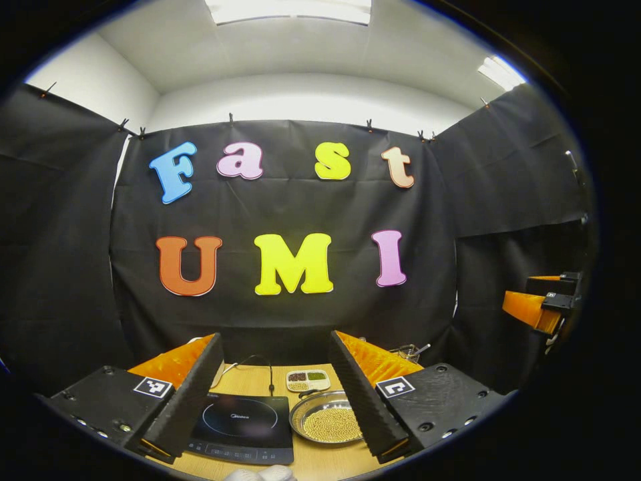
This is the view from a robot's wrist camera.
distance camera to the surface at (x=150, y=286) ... 67.9cm
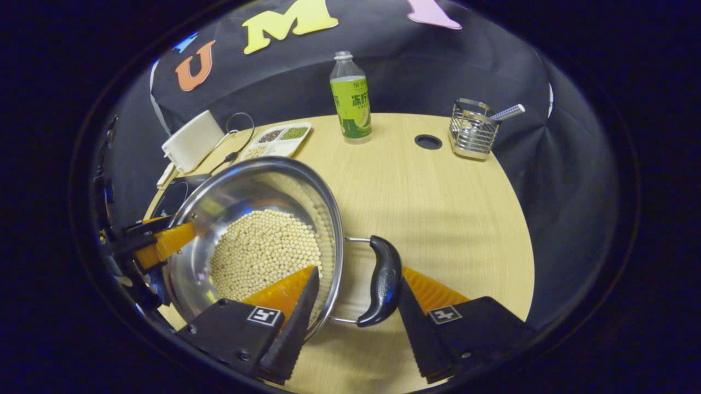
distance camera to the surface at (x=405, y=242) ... 19.1cm
